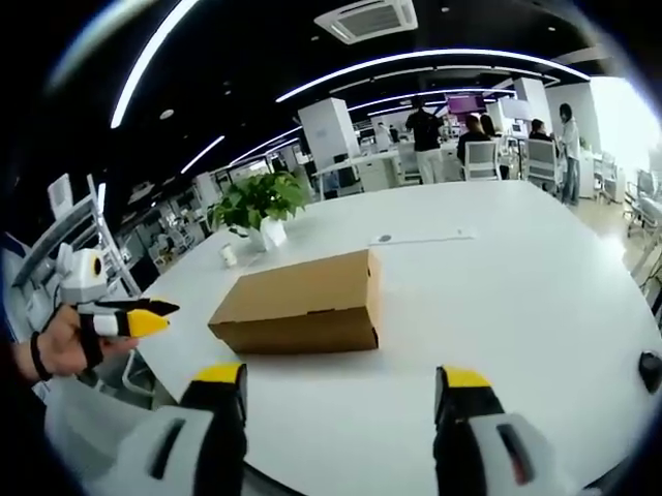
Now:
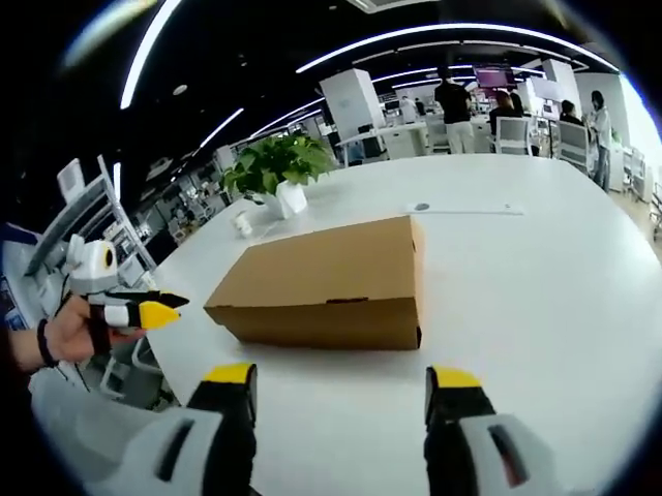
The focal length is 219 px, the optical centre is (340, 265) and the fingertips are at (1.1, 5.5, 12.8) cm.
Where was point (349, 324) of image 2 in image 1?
[322, 331]
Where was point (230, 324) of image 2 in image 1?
[228, 338]
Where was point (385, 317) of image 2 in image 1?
[347, 324]
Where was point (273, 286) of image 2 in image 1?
[266, 306]
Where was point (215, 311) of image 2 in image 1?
[217, 327]
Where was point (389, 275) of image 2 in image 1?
[350, 293]
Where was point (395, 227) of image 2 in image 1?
[357, 259]
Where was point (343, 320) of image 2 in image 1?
[316, 328]
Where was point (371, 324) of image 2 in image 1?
[338, 329]
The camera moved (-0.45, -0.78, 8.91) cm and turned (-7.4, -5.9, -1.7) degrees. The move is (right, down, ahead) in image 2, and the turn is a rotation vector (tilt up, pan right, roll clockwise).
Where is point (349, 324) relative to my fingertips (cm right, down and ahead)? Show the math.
In image 1: (322, 331)
Lens distortion: small
Corrected for the turn = (322, 331) rotated by (7.4, 5.9, 1.7) degrees = (343, 301)
Parallax in y = 301 - 324 = -23 px
Pixels from centre = 301 - 265 = 36 px
Depth = (focal length * move down - pixels from centre * move ahead) / parallax = (219 * (-0.78) - 36 * 8.91) / (-23) = (-170.82 - 320.76) / (-23) = -491.58 / (-23) = 21.4 cm
Right of the camera ≈ 0.9 cm
Down from the camera ≈ 6.0 cm
From the fingertips = (right, down, depth) - fingertips = (0.9, 6.0, 21.4) - (1.1, 5.5, 12.8) = (-0.2, 0.5, 8.6) cm
Between the fingers? no
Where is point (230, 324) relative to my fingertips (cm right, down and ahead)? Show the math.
In image 1: (228, 338)
Lens distortion: too large to triangulate
Estimated depth ≈ 29.2 cm
Right of the camera ≈ -16.6 cm
Down from the camera ≈ 9.0 cm
From the fingertips = (right, down, depth) - fingertips = (-16.6, 9.0, 29.2) - (1.1, 5.5, 12.8) = (-17.7, 3.5, 16.4) cm
Between the fingers? no
